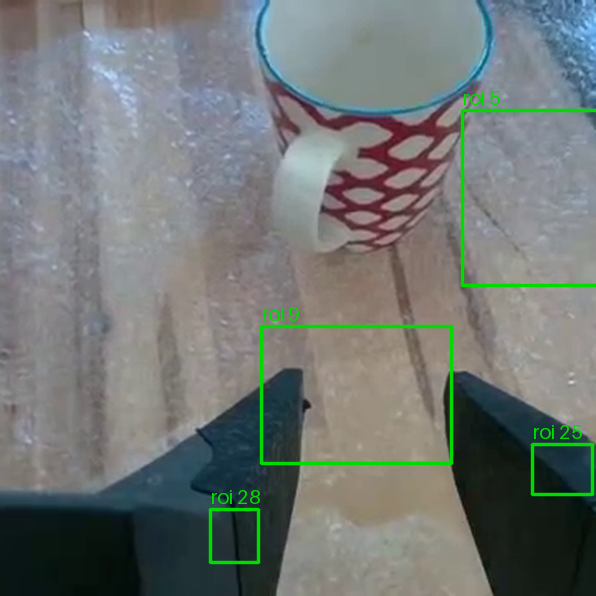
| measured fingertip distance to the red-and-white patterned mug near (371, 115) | 10.5 cm. |
